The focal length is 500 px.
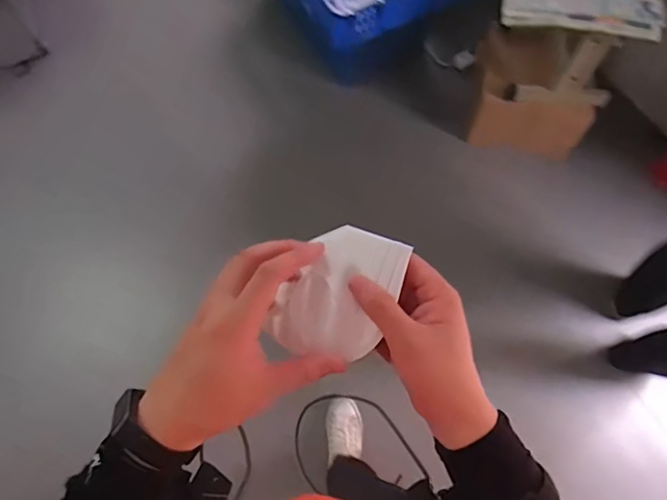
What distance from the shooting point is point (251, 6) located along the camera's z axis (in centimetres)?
209.5

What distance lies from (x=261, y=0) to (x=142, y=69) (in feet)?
2.044

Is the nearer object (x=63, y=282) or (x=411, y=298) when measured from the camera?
(x=411, y=298)

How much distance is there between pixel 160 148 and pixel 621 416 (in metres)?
1.904

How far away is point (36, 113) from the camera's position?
1714 mm

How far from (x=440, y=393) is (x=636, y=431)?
1438mm

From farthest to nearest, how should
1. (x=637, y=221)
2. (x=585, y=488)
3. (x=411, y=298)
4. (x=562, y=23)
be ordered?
(x=637, y=221) > (x=585, y=488) > (x=562, y=23) > (x=411, y=298)

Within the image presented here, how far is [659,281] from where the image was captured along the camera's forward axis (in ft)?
4.431

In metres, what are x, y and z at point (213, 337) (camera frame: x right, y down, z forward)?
(-0.083, 0.060, 0.344)

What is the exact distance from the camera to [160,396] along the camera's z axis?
1.133ft

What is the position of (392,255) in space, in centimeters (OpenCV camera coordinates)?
(4.5, 0.4, 38.3)

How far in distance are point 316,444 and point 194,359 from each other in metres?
1.230

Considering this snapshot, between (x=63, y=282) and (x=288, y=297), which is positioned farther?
(x=63, y=282)

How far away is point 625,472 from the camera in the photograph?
4.824 feet

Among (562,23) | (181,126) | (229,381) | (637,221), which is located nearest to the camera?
(229,381)

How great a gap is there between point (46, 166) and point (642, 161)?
209.5cm

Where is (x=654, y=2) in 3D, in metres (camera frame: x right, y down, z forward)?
(0.801, -0.618, 1.241)

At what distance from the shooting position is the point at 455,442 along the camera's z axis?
36.1 cm

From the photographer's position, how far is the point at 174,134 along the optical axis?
6.800ft

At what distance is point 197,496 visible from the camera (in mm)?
373

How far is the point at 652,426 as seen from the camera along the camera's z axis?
1452mm

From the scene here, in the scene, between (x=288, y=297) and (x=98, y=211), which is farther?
(x=98, y=211)

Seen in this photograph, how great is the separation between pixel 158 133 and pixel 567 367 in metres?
1.737
